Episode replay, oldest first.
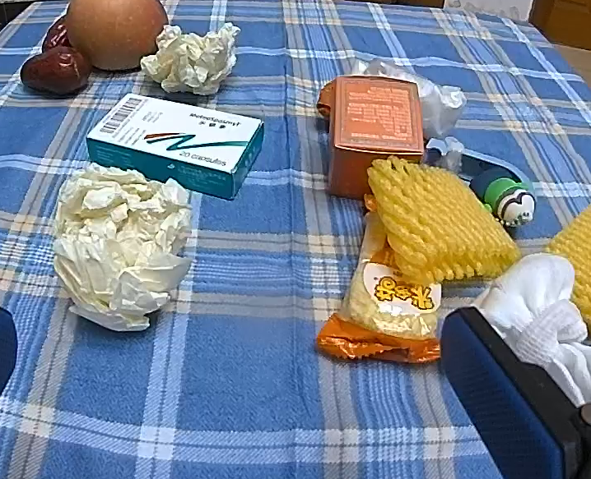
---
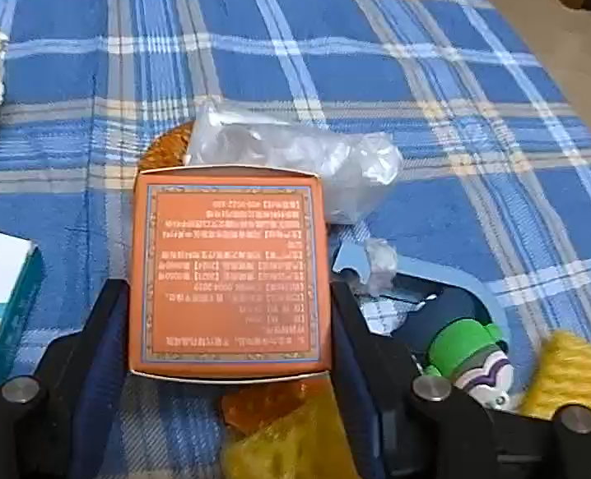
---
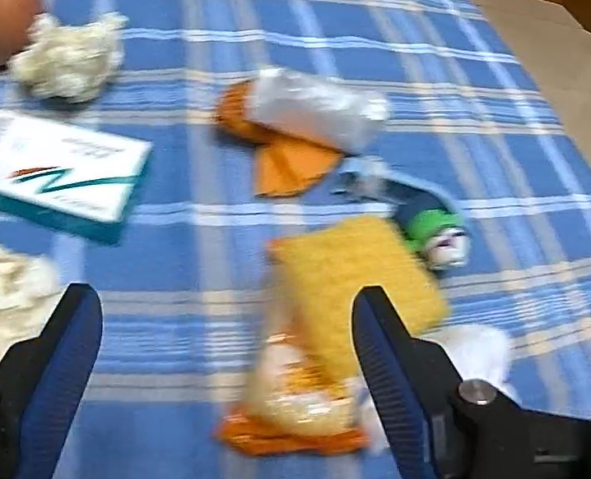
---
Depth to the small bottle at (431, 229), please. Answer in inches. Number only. 9.2
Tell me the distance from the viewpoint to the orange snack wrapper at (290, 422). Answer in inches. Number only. 6.7
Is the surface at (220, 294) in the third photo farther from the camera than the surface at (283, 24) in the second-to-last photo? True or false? false
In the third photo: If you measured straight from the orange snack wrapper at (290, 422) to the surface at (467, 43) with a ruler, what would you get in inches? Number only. 13.5
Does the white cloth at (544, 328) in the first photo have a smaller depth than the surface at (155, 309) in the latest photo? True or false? true
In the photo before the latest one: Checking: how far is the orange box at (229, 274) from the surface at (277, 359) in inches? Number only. 0.8
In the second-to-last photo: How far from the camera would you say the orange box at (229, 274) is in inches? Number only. 4.3
